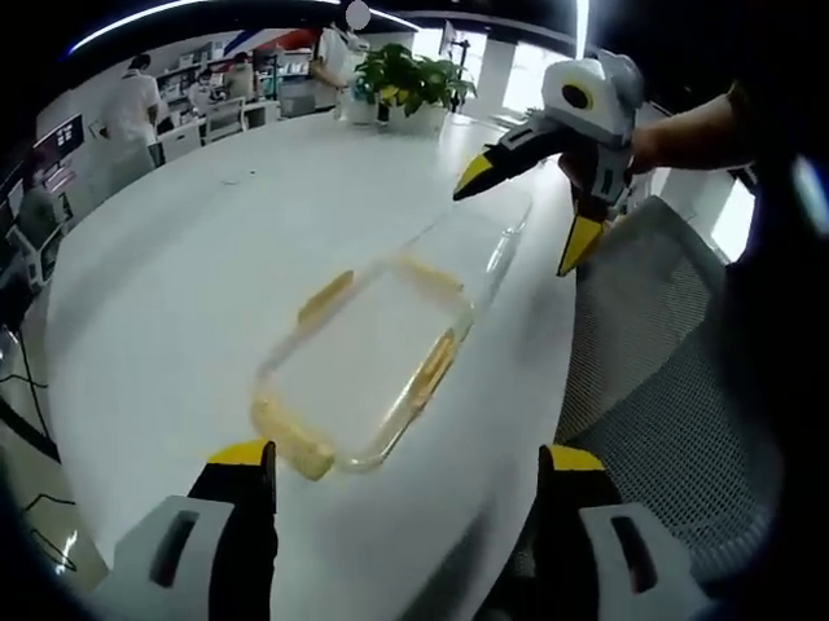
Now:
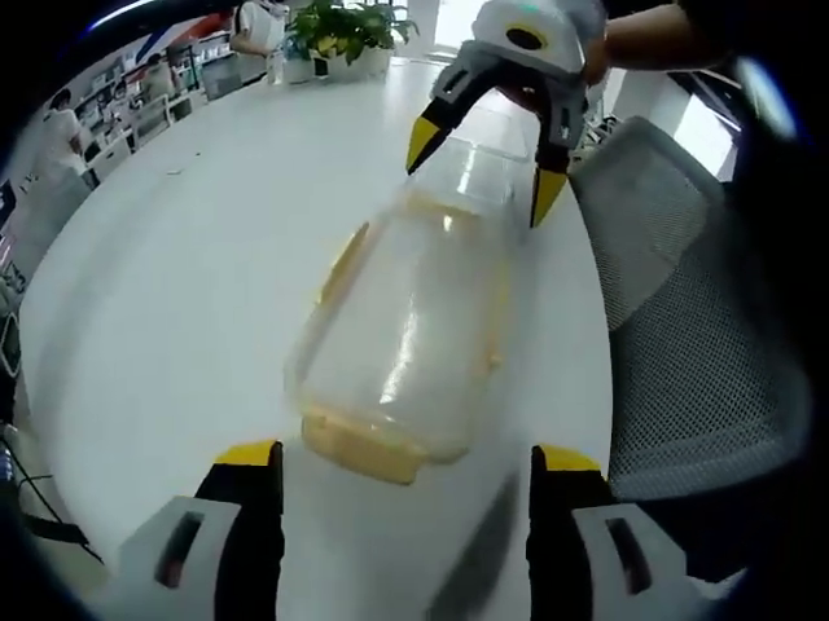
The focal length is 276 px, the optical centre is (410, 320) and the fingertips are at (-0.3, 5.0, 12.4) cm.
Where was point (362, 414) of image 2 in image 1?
[298, 413]
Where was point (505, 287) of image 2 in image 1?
[459, 349]
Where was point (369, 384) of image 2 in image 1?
[312, 394]
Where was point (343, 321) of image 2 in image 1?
[312, 343]
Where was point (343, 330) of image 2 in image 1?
[309, 350]
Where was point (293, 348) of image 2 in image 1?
[267, 353]
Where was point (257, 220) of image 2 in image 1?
[280, 246]
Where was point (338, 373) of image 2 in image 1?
[292, 380]
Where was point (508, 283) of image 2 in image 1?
[463, 347]
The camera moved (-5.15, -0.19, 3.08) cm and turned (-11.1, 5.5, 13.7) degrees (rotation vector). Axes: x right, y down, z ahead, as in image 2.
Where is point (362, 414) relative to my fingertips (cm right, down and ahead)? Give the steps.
Same point in image 1: (298, 413)
Lens distortion: too large to triangulate
Depth by eye ≈ 14.0 cm
Right of the camera ≈ -2.5 cm
Down from the camera ≈ 5.0 cm
From the fingertips = (right, down, depth) − fingertips = (-2.5, 5.0, 14.0) − (-0.3, 5.0, 12.4) = (-2.2, 0.0, 1.6) cm
Between the fingers? no
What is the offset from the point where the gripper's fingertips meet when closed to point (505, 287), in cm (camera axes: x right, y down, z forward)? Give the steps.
Same point in image 1: (459, 349)
Lens distortion: small
Without the rotation = (459, 349) rotated by (11.1, -5.5, -13.7) degrees = (431, 287)
Disparity in x = 431 − 505 = -74 px
Pixels from centre = 431 − 410 = 21 px
Depth = (focal length × move right − pixels from centre × move ahead) / disparity = (276 × (-5.15) − 21 × 3.08) / (-74) = (-1421.4 − 64.68) / (-74) = -1486.08 / (-74) = 20.1 cm
Right of the camera ≈ 7.3 cm
Down from the camera ≈ -2.5 cm
From the fingertips = (right, down, depth) − fingertips = (7.3, -2.5, 20.1) − (-0.3, 5.0, 12.4) = (7.6, -7.5, 7.7) cm
Between the fingers? no
